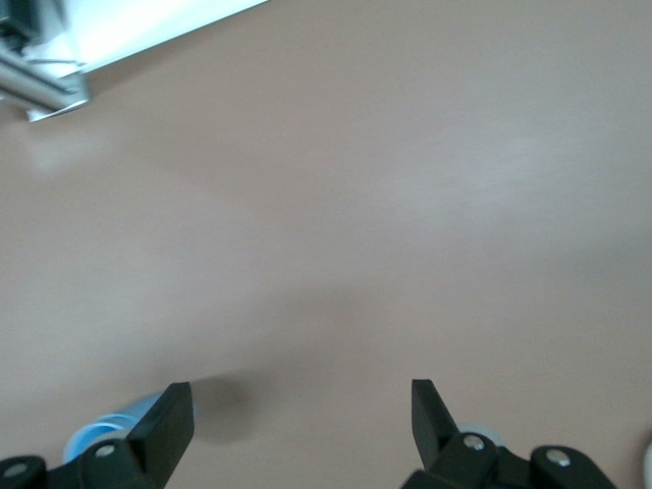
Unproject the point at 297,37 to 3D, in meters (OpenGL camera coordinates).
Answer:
(-0.037, 0.253, -0.474)

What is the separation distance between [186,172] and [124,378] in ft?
0.926

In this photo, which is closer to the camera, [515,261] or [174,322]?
[515,261]

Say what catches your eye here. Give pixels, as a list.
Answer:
- blue cups (84, 439)

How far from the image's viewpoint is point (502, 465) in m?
0.101

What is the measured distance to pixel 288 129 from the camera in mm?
479

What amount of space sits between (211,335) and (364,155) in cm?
29.4

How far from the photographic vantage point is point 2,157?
527 mm

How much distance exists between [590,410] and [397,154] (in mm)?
366

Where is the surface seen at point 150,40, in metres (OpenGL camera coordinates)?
(-0.225, 0.260, -0.493)

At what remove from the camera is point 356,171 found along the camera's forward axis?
0.470 meters

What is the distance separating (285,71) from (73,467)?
462 millimetres

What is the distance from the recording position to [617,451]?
1.447 ft

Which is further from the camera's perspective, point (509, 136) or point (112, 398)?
point (112, 398)

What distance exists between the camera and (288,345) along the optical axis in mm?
486

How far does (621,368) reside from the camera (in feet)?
1.438

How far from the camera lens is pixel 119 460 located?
10.0 centimetres
